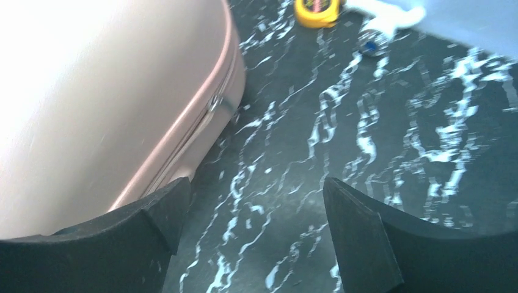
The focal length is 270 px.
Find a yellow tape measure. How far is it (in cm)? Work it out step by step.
Pixel: (321, 18)
Edge pixels: (295, 14), (338, 14)
Span in pixels = 338 - 295 = 43 px
Real span: about 5.8 cm
Distance = focal length * real span / span in pixels = 270 * 5.8 / 43 = 36.4 cm
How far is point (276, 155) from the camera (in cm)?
33.2
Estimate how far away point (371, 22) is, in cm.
32.2
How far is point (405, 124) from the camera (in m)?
0.318
